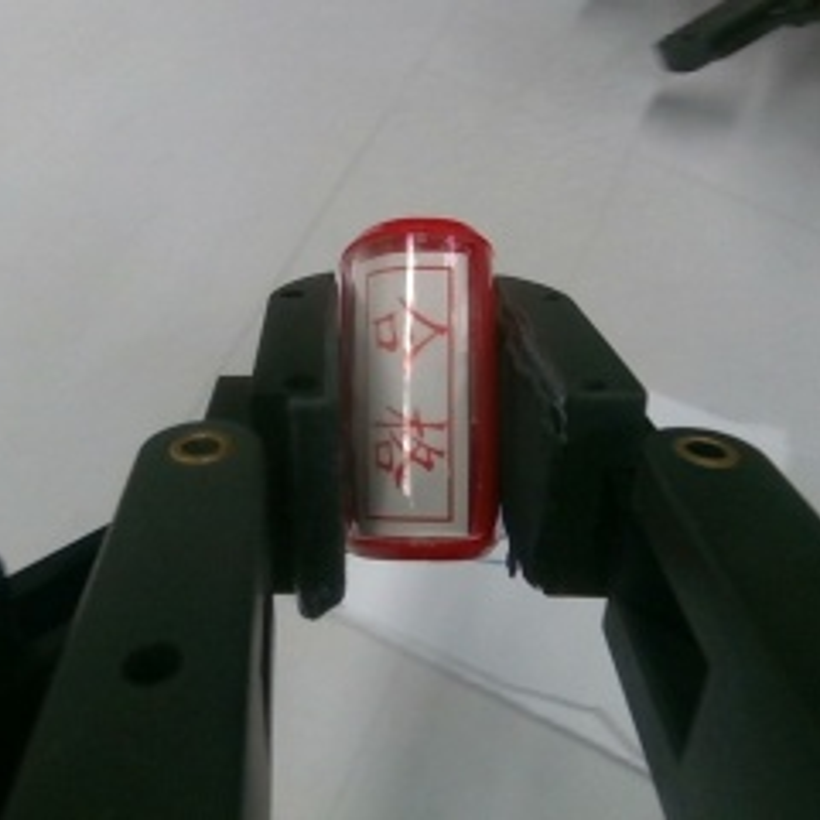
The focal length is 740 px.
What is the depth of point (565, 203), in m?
0.277
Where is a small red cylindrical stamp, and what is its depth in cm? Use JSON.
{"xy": [415, 275], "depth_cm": 10.3}
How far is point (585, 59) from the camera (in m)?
0.307
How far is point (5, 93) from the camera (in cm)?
28.6
